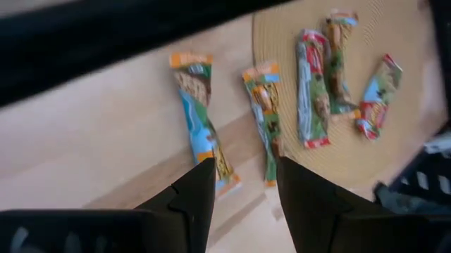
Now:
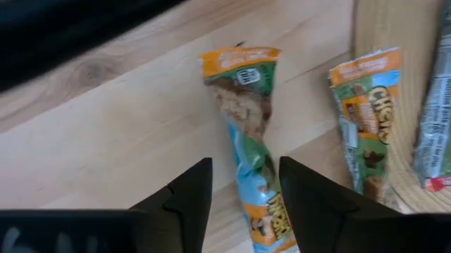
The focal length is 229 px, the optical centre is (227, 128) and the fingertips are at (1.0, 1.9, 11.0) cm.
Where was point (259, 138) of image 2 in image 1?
[205, 105]
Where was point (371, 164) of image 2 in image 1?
[272, 129]
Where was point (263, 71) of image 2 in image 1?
[204, 66]
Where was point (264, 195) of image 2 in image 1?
[209, 143]
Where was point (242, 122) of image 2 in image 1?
[194, 93]
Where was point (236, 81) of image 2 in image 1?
[190, 70]
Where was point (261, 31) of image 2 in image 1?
[201, 47]
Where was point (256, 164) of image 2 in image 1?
[204, 122]
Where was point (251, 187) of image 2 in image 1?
[201, 138]
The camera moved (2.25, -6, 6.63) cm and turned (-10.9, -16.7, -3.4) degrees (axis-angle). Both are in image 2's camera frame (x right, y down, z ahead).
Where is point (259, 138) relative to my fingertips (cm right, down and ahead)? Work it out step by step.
Same point in image 1: (205, 105)
Lens distortion: small
Corrected for the turn = (205, 105) rotated by (10.9, 16.7, 3.4) degrees = (276, 59)
Disparity in y = 59 - 138 = -79 px
Pixels from centre = 59 - 128 = -69 px
Depth = (focal length * move down - pixels from centre * move ahead) / disparity = (229 * (-6) - (-69) * 6.63) / (-79) = (-1374 - (-457.47)) / (-79) = -916.53 / (-79) = 11.6 cm
Right of the camera = (x - centre x) * depth / focal length = (259 - 227) * 11.6 / 229 = 1.6 cm
Down from the camera = (y - centre y) * depth / focal length = (138 - 128) * 11.6 / 229 = 0.5 cm
From the fingertips = (right, down, depth) - fingertips = (1.6, 0.5, 11.6) - (1.0, 1.9, 11.0) = (0.6, -1.4, 0.6) cm
Would the fingertips close on that exact spot? maybe
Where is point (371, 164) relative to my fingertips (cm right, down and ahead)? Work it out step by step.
Same point in image 1: (272, 129)
Lens distortion: small
Corrected for the turn = (272, 129) rotated by (10.9, 16.7, 3.4) degrees = (351, 88)
Disparity in y = 88 - 164 = -76 px
Pixels from centre = 88 - 128 = -40 px
Depth = (focal length * move down - pixels from centre * move ahead) / disparity = (229 * (-6) - (-40) * 6.63) / (-76) = (-1374 - (-265.2)) / (-76) = -1108.8 / (-76) = 14.6 cm
Right of the camera ≈ 9.4 cm
Down from the camera ≈ 2.3 cm
From the fingertips = (right, down, depth) - fingertips = (9.4, 2.3, 14.6) - (1.0, 1.9, 11.0) = (8.4, 0.4, 3.6) cm
Would the fingertips close on that exact spot? no
